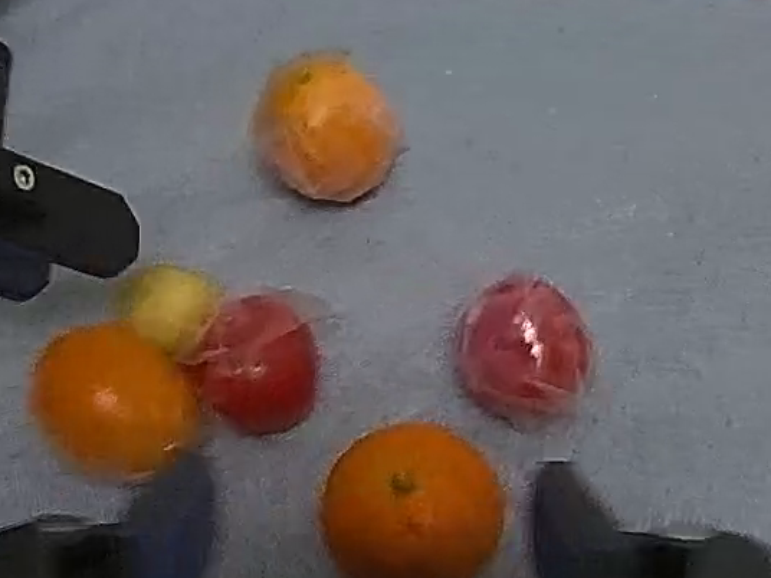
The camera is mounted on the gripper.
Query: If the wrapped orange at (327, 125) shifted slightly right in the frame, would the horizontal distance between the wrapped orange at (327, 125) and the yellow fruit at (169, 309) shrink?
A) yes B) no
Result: B
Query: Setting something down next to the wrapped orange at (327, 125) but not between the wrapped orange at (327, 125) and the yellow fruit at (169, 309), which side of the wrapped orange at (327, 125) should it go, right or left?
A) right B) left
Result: A
